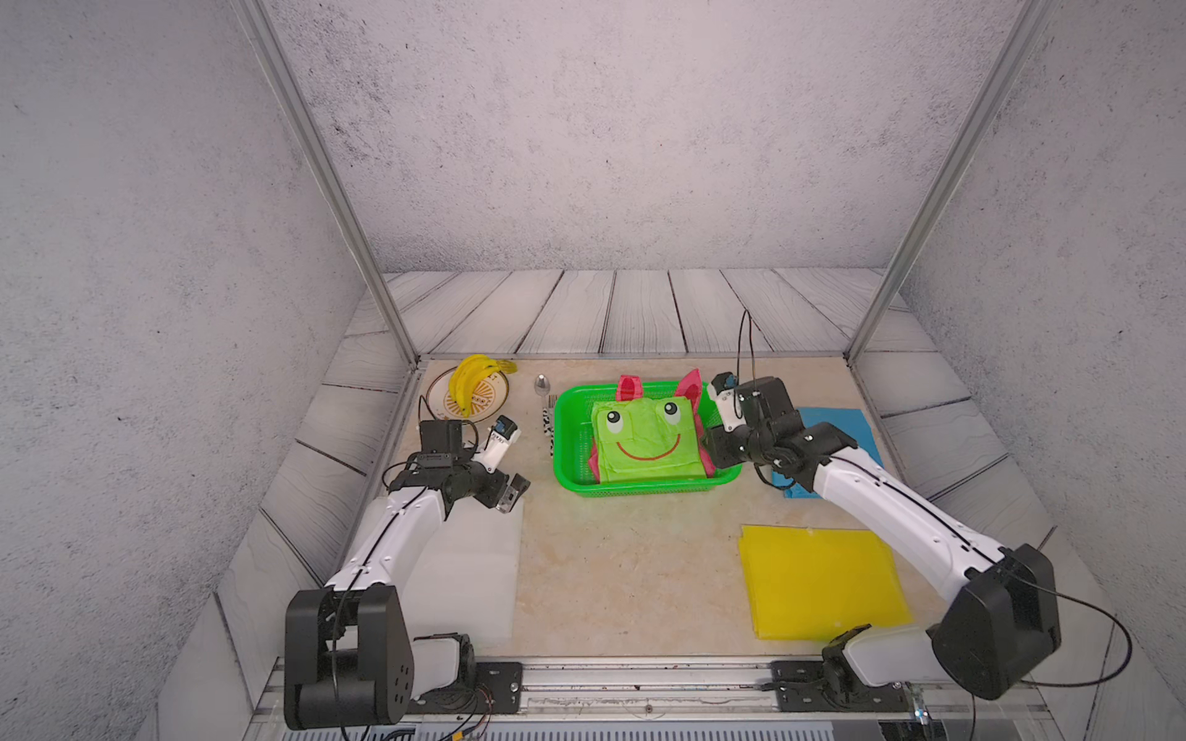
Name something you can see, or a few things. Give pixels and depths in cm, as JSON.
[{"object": "yellow banana bunch", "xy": [472, 369], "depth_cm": 112.3}, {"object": "aluminium front rail", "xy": [716, 686], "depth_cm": 75.7}, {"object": "cow pattern handle spoon", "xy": [543, 385], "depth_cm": 115.9}]
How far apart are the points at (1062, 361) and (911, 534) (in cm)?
47.4
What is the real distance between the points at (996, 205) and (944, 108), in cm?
19.6
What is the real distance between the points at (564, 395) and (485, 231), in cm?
39.4
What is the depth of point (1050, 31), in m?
0.712
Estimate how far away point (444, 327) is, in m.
1.205
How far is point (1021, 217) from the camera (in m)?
0.761
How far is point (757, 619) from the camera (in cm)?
80.0
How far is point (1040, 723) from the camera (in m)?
0.720
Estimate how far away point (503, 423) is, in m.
0.777
